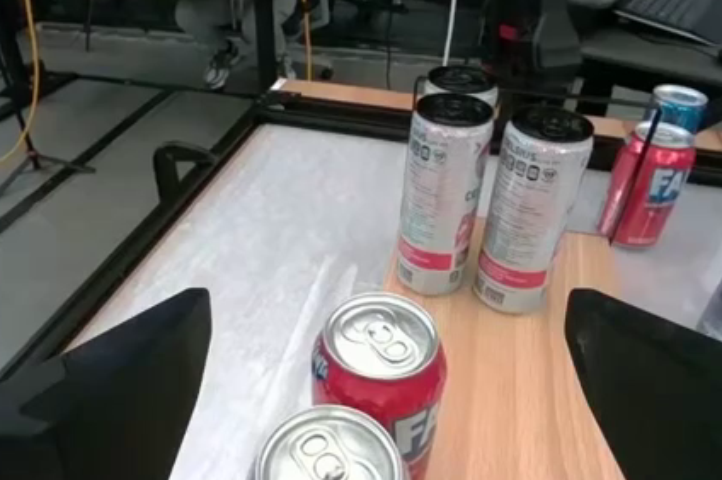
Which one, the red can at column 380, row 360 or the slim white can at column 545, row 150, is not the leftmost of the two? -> The slim white can
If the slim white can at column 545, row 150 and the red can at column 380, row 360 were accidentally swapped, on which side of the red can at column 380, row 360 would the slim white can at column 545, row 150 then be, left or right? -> Left
